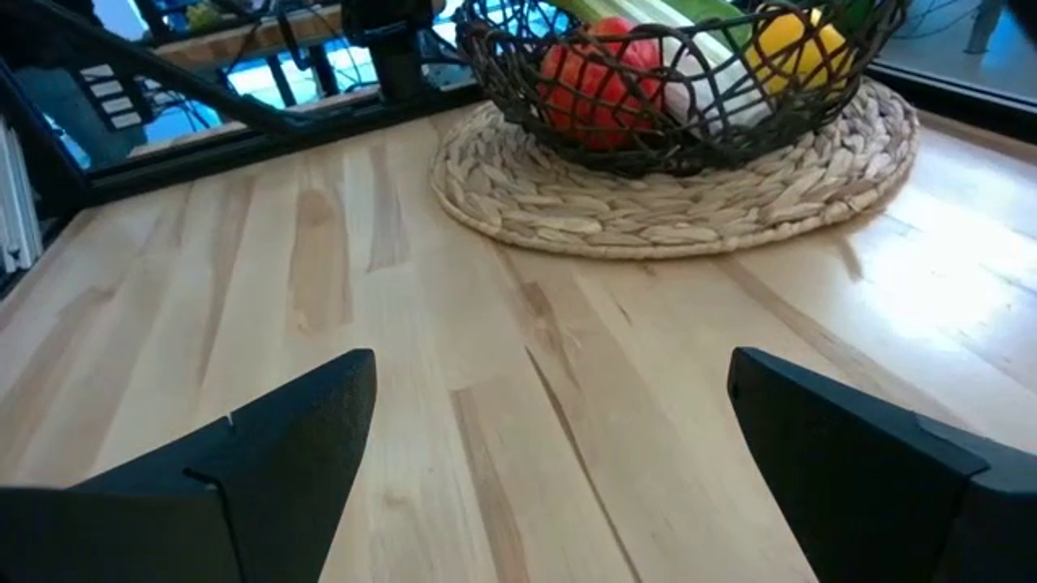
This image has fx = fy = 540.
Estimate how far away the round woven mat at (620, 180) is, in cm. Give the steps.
Physical size ≈ 32.2 cm
Edges: (439, 194), (914, 158)
Size in the image = √((914 − 439)² + (194 − 158)²) = 476 px
Distance from the camera = focal length × physical size / size in the image = 540 × 32.2 / 476 = 36.5 cm
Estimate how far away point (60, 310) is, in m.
0.370
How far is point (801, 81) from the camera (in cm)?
29.7
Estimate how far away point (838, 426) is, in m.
0.078
